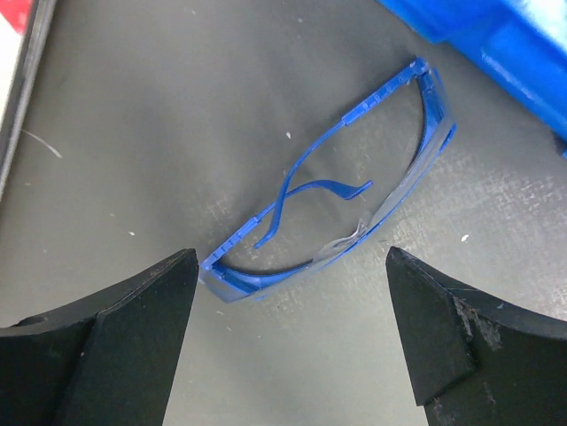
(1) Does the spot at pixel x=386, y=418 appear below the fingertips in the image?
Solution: Yes.
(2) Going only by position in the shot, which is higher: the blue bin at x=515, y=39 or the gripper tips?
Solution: The blue bin at x=515, y=39.
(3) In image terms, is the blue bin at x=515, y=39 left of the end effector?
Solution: No.
